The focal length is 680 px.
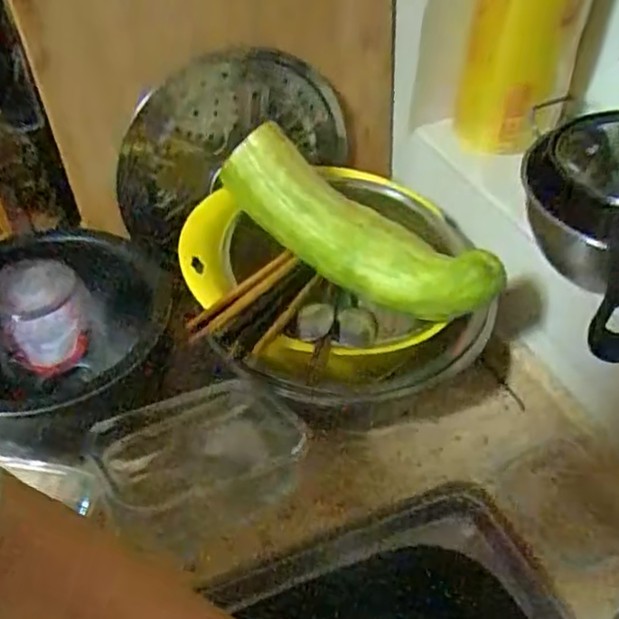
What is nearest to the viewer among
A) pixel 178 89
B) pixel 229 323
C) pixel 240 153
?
pixel 229 323

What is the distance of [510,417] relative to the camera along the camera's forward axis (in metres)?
0.658

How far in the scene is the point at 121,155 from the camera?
750 mm

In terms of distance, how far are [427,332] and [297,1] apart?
35.2 cm

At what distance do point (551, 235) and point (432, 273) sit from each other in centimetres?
9.1

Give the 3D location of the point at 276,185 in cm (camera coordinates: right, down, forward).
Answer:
(-3.1, -10.8, 61.6)

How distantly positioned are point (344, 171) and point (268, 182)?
0.118 m

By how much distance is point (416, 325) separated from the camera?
58.1 cm

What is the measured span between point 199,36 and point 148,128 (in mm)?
115

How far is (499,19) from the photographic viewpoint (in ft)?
3.145

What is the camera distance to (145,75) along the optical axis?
69.6cm

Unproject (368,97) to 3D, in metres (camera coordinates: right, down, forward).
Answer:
(0.066, -0.245, 0.836)

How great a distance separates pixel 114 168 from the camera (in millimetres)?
761

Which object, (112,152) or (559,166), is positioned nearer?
(559,166)

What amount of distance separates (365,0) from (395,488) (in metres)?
0.475

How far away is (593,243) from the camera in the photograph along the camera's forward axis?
1.707 feet

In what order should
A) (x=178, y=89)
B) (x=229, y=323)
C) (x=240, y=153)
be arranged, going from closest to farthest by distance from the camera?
(x=229, y=323) → (x=240, y=153) → (x=178, y=89)

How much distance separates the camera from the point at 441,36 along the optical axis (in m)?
1.082

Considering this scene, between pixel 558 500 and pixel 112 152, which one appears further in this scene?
pixel 112 152

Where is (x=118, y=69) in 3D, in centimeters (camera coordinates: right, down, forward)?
(-19.4, -23.9, 70.0)

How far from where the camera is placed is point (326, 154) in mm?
812

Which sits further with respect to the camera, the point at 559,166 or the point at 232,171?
the point at 232,171

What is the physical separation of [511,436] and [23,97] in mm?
611
